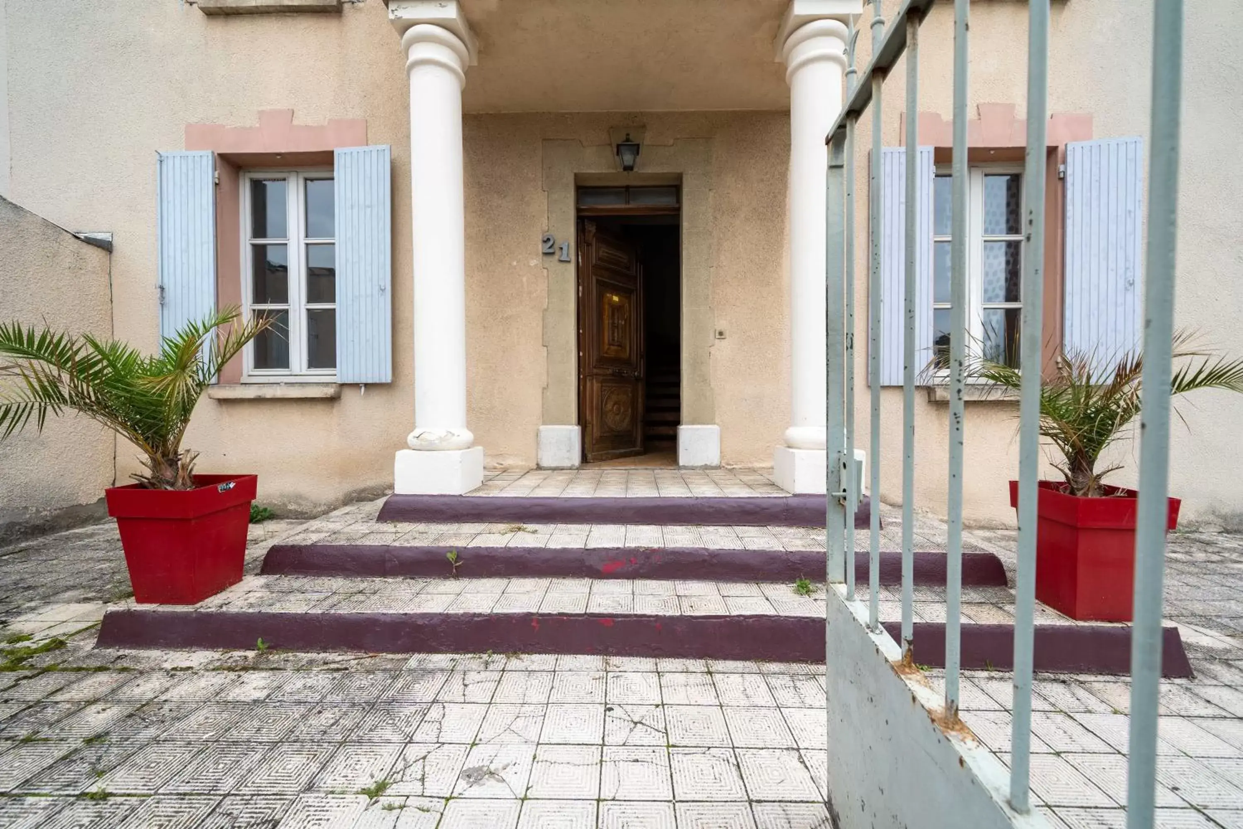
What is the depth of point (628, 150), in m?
4.762
